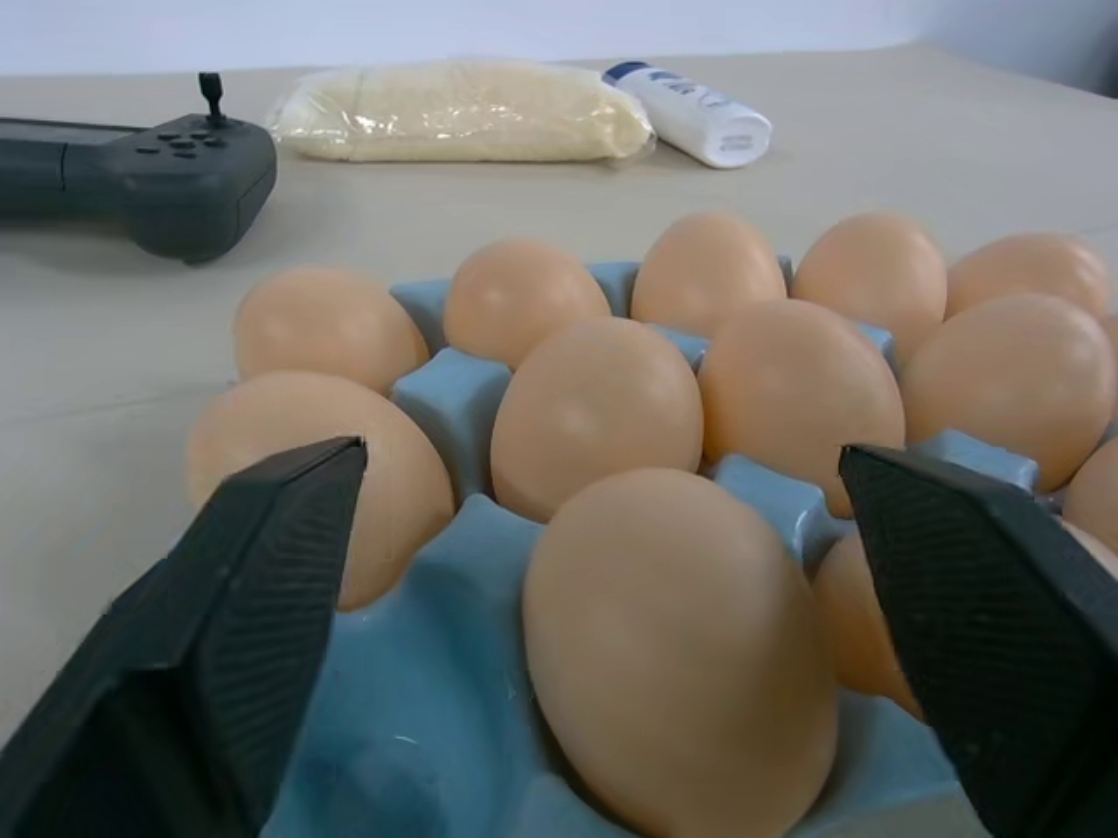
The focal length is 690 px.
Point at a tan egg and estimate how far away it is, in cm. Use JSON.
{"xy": [682, 667], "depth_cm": 7.7}
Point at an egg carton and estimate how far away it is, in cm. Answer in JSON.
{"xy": [425, 742], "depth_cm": 9.0}
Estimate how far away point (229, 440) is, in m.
0.112
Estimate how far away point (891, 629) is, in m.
0.085
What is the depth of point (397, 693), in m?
0.095
